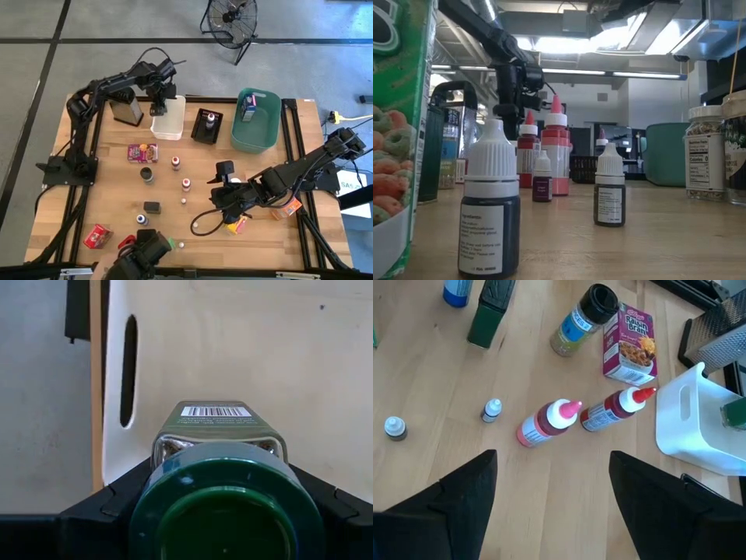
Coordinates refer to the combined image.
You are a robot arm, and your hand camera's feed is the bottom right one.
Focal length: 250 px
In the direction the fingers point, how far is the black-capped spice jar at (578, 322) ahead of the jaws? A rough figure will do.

25 centimeters.

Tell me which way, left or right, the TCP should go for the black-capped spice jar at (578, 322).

Right.

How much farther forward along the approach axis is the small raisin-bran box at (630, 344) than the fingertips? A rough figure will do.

31 centimeters.

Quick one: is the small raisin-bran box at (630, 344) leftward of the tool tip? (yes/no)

No.

